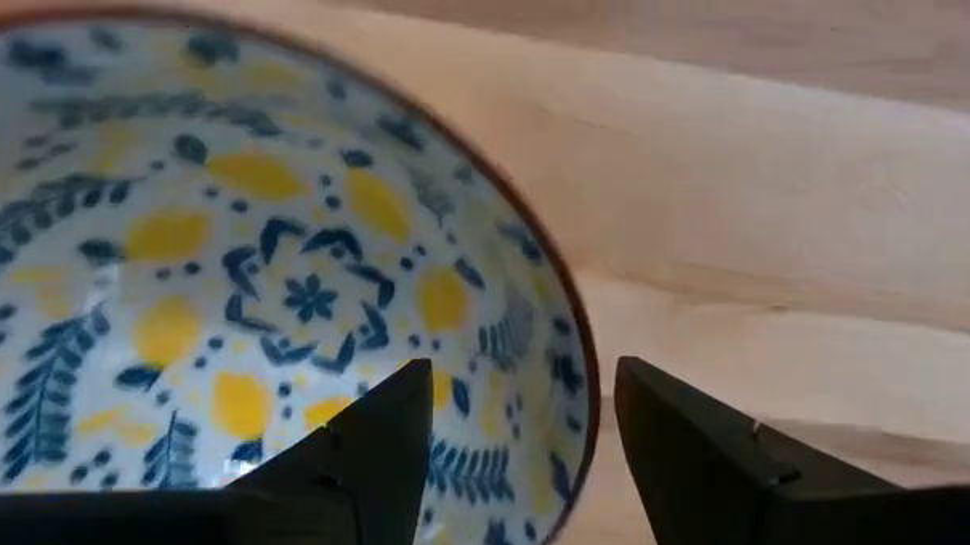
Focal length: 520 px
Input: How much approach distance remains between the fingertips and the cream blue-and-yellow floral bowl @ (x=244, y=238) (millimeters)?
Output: About 30 millimeters.
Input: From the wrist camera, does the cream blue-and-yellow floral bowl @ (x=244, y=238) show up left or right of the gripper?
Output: Left.
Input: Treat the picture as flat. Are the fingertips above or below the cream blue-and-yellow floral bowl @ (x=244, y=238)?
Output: Below.
